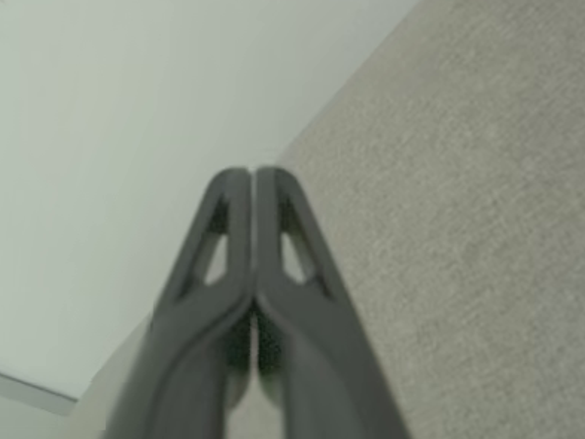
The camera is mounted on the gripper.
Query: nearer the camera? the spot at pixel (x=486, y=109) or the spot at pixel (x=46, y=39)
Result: spot at pixel (x=486, y=109)
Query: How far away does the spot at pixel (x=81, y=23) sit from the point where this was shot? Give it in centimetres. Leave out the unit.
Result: 68.2
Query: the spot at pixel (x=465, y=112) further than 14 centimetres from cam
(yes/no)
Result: yes
